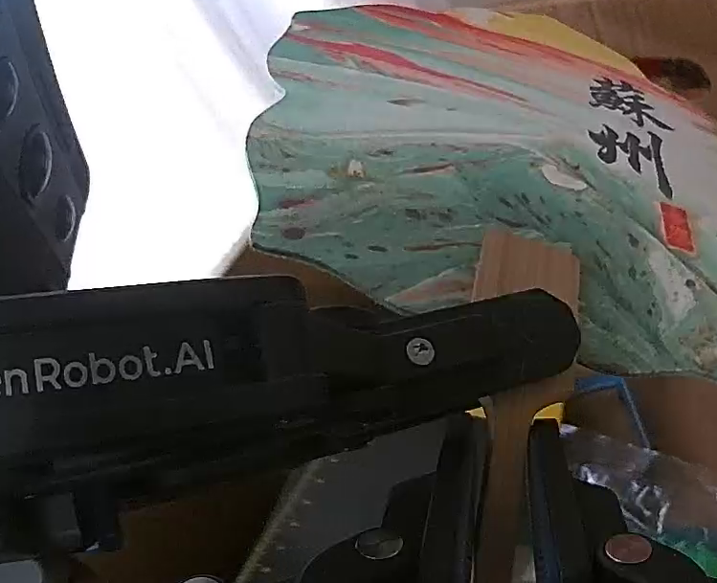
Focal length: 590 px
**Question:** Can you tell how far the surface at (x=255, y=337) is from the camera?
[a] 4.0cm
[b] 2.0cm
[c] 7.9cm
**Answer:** c

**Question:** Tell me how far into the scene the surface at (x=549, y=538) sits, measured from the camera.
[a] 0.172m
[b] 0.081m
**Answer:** b

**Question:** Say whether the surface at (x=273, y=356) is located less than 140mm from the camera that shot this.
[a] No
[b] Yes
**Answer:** b

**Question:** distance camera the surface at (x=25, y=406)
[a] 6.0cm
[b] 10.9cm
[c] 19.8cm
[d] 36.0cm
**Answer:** a

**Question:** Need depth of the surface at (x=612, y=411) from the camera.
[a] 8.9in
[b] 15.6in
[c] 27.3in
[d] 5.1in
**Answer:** a

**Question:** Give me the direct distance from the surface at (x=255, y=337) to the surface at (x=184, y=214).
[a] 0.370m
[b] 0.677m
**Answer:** a

